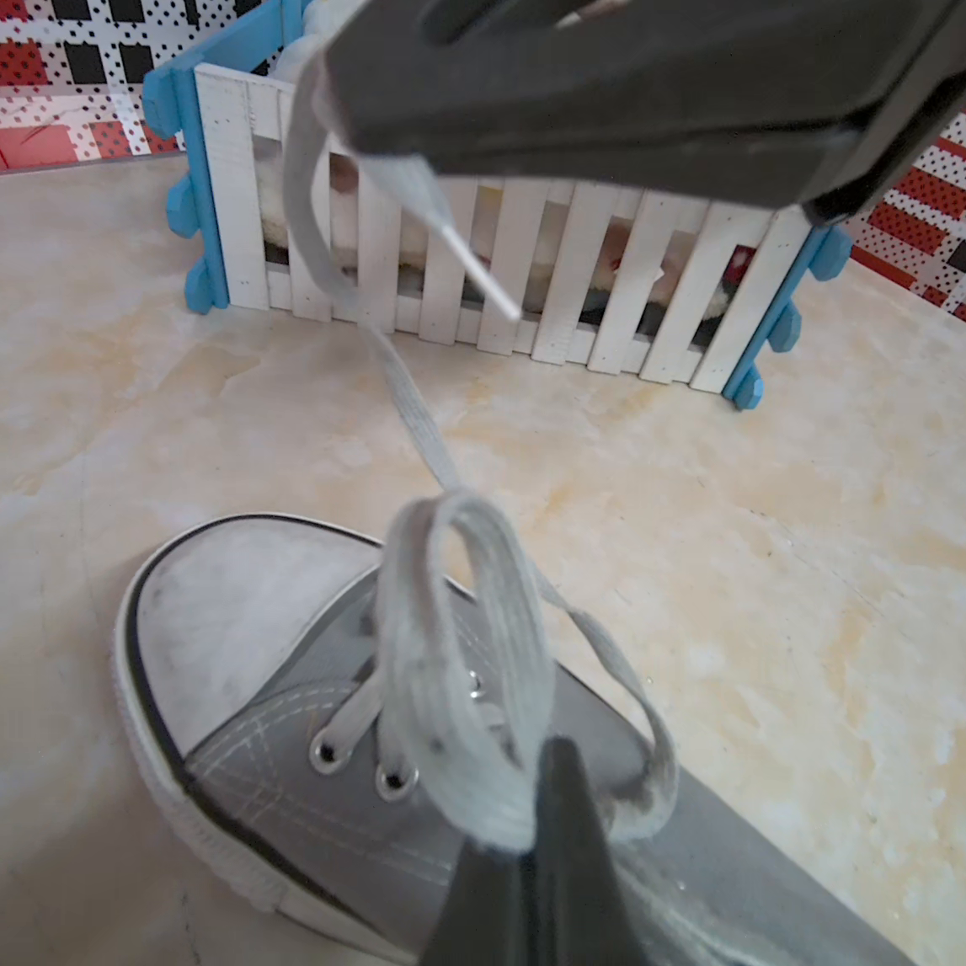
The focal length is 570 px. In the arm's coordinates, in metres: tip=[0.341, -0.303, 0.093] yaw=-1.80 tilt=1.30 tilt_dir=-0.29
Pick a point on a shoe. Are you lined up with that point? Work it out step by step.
Shoe: at (285, 789)
Spot straight below the gripper: (466, 900)
Offset right in the picture ≈ -0.045 m
Offset up in the picture ≈ 0.010 m
Picture right, in the arm's axes = (cos(yaw), sin(yaw)) = (cos(-1.80), sin(-1.80)) = (-0.227, -0.974)
Picture up, in the arm's axes = (-sin(yaw), cos(yaw)) = (0.974, -0.227)
Move = offset right × picture right + offset up × picture up = -0.045 × (-0.227, -0.974) + 0.010 × (0.974, -0.227) = (0.020, 0.042) m
Goal = tip + move = (0.341, -0.303) + (0.020, 0.042) = (0.361, -0.261) m
Distance to move = √(0.020² + 0.042²) = 0.047 m
Lined up (within 0.02 m)? 0.047 ≥ 0.02, so no
